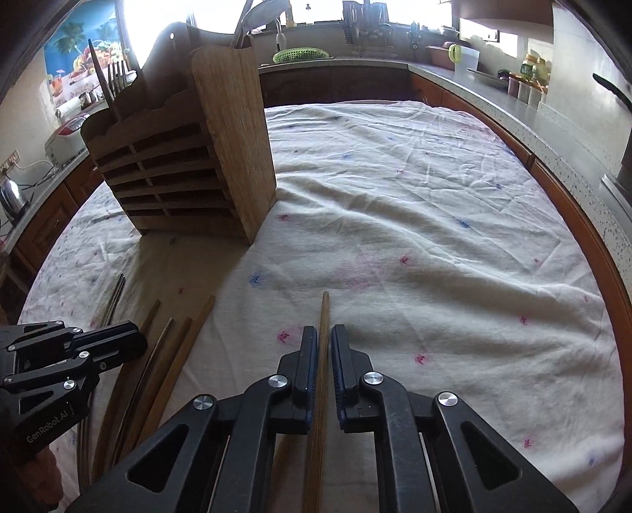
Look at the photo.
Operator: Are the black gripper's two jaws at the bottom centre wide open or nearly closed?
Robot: Nearly closed
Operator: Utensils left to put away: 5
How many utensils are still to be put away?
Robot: 5 utensils
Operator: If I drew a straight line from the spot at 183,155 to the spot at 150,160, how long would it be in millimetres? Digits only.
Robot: 33
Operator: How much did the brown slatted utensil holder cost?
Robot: Can't tell from the photo
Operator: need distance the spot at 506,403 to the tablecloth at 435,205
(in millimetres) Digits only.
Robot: 159
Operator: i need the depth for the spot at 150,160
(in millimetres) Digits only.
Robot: 123
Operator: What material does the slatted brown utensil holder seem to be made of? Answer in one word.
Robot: Wood
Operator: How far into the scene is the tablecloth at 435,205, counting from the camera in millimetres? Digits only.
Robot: 183
